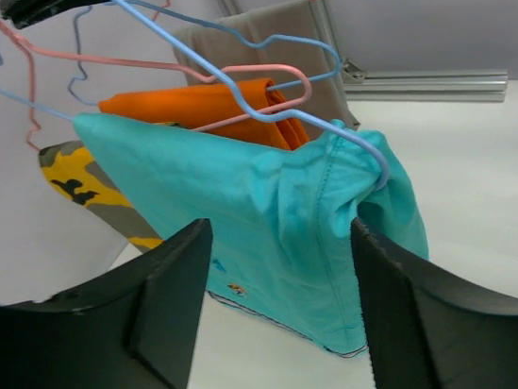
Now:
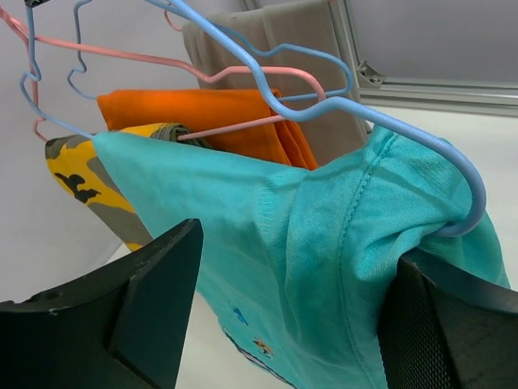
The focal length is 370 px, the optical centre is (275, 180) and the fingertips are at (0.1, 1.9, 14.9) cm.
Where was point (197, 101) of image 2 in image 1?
[195, 98]
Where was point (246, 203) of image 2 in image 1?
[240, 179]
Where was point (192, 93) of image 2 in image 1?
[189, 91]
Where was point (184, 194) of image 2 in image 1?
[180, 172]
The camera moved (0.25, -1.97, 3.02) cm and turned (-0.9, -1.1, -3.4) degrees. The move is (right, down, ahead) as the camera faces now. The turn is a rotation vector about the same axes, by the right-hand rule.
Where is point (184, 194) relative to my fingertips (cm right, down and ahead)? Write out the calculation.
Match in image 1: (180, 172)
Lens distortion: small
Without the rotation = (180, 172) rotated by (0.9, 1.1, 3.4) degrees = (188, 161)
Parallax in y = 161 - 194 = -33 px
Pixels from centre = 161 - 180 = -19 px
Depth = (focal length * move down - pixels from centre * move ahead) / parallax = (370 * (-1.97) - (-19) * 3.02) / (-33) = (-728.9 - (-57.38)) / (-33) = -671.52 / (-33) = 20.3 cm
Right of the camera = (x - centre x) * depth / focal length = (184 - 275) * 20.3 / 370 = -5.0 cm
Down from the camera = (y - centre y) * depth / focal length = (194 - 180) * 20.3 / 370 = 0.8 cm
Offset = (right, down, depth) - fingertips = (-5.0, 0.8, 20.3) - (0.1, 1.9, 14.9) = (-5.1, -1.1, 5.4) cm
Would the fingertips close on that exact spot? no
